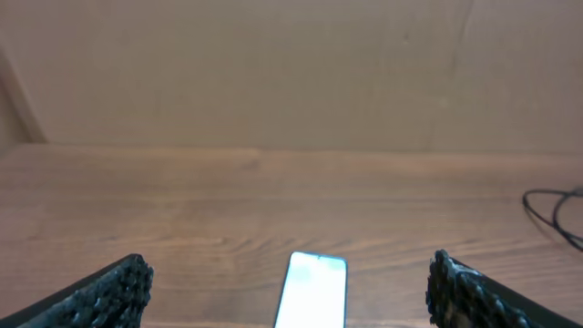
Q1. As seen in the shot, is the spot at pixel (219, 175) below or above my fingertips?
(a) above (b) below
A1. a

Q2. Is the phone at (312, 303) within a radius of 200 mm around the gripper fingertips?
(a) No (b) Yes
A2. a

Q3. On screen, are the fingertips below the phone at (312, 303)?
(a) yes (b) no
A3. b

